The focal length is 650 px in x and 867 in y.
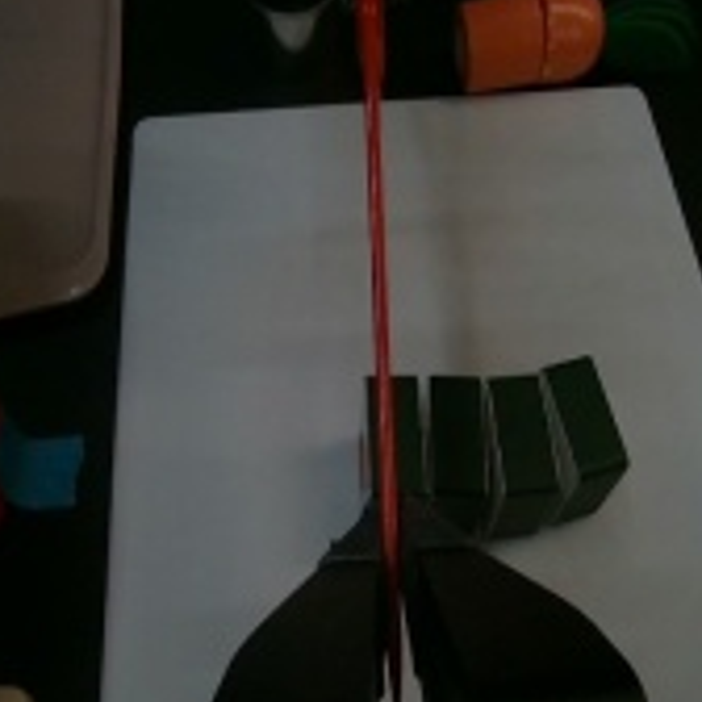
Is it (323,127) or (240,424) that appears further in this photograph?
(323,127)

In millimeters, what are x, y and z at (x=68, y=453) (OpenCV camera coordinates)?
(-121, 33, 279)

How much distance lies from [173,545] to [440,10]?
27.6 centimetres

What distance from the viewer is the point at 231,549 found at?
0.853 feet

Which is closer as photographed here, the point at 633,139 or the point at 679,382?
the point at 679,382

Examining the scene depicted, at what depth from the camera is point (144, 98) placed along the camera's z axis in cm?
36.4

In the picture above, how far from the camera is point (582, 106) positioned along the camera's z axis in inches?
14.14

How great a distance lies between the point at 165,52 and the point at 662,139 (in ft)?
0.910

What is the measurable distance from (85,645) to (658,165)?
32.5 centimetres

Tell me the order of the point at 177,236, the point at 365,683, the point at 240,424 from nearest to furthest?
the point at 365,683 < the point at 240,424 < the point at 177,236

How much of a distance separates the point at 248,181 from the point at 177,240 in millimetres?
43

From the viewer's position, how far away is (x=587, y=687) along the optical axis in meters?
0.071

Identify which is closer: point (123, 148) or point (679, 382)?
point (679, 382)

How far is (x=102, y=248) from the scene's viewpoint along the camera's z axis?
31.6cm

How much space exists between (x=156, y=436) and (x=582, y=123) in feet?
0.831

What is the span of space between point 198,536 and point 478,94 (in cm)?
23.3

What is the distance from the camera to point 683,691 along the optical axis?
0.772 ft

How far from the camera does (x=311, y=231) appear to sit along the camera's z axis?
1.068ft

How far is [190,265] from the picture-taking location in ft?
1.042

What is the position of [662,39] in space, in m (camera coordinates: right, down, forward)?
(0.170, -0.127, 0.357)

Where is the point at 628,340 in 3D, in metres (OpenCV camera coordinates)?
(0.131, -0.003, 0.300)

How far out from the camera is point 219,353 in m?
0.298

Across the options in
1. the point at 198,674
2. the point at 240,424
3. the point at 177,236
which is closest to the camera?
the point at 198,674
